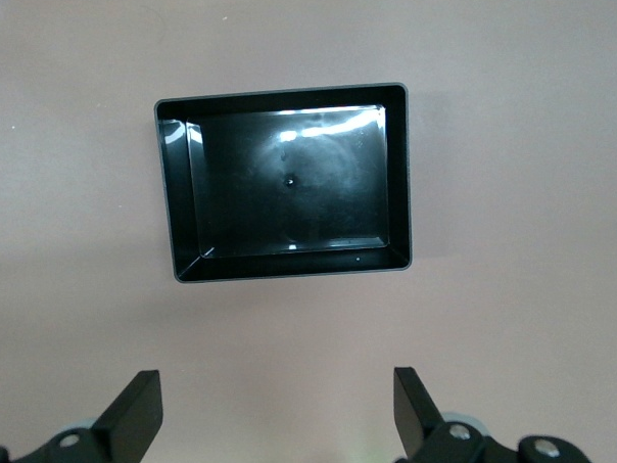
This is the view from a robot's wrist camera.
How far does the black box at (286, 178) lie from the point of view of this shot?

around 60.9 cm

So how far away from us is the spot at pixel (24, 133) in this picture?

around 59.7 cm

How far is the black box at (286, 178) away from the spot at pixel (304, 377)?

around 33.0 cm

Guess how far the spot at pixel (349, 202) is from the lens.

around 61.4 cm

Distance from camera to the spot at pixel (248, 44): does it exceed 110 cm? Yes or no?

no

How far is the spot at pixel (528, 56) from me, looking through this camera?

around 57.4 cm

Is the spot at pixel (101, 72) out past 35 cm from the camera? Yes or no?

yes

